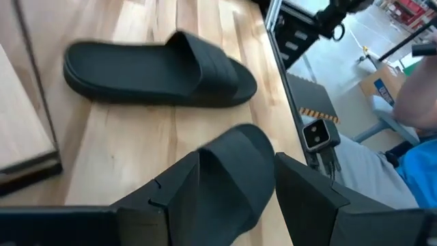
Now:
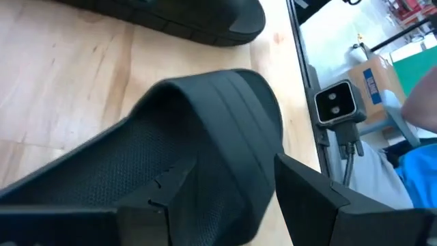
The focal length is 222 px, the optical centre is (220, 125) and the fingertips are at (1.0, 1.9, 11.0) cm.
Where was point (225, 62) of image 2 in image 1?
[233, 117]
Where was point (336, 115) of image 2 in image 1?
[318, 142]
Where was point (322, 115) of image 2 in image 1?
[309, 143]
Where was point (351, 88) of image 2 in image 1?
[326, 122]
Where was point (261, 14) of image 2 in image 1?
[253, 82]
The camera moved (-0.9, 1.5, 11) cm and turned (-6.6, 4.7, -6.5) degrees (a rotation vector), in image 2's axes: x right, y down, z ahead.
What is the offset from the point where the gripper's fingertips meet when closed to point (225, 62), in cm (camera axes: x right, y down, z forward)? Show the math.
Same point in image 1: (233, 117)
Lens distortion: small
With the camera's turn undone = (233, 117) rotated by (6.6, -4.7, 6.5) degrees = (217, 92)
Parallax in y = 92 - 62 = 30 px
Pixels from centre = 92 - 125 = -33 px
Depth = (focal length × move down - pixels from centre × move ahead) / parallax = (222 × 1.5 - (-33) × 11) / 30 = (333 - (-363)) / 30 = 696 / 30 = 23.2 cm
Right of the camera = (x - centre x) × depth / focal length = (225 - 220) × 23.2 / 222 = 0.5 cm
Down from the camera = (y - centre y) × depth / focal length = (62 - 125) × 23.2 / 222 = -6.6 cm
Offset = (right, down, depth) - fingertips = (0.5, -6.6, 23.2) - (1.0, 1.9, 11.0) = (-0.5, -8.5, 12.2) cm
Between the fingers? no
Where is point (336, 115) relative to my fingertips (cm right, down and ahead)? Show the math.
Same point in image 1: (318, 142)
Lens distortion: small
With the camera's turn undone = (318, 142) rotated by (6.6, -4.7, 6.5) degrees = (296, 126)
Parallax in x = 296 - 336 = -40 px
Pixels from centre = 296 - 220 = 76 px
Depth = (focal length × move right - pixels from centre × move ahead) / parallax = (222 × (-0.9) - 76 × 11) / (-40) = (-199.8 - 836) / (-40) = -1035.8 / (-40) = 25.9 cm
Right of the camera ≈ 13.7 cm
Down from the camera ≈ -1.2 cm
Offset = (right, down, depth) - fingertips = (13.7, -1.2, 25.9) - (1.0, 1.9, 11.0) = (12.7, -3.1, 14.9) cm
Between the fingers? no
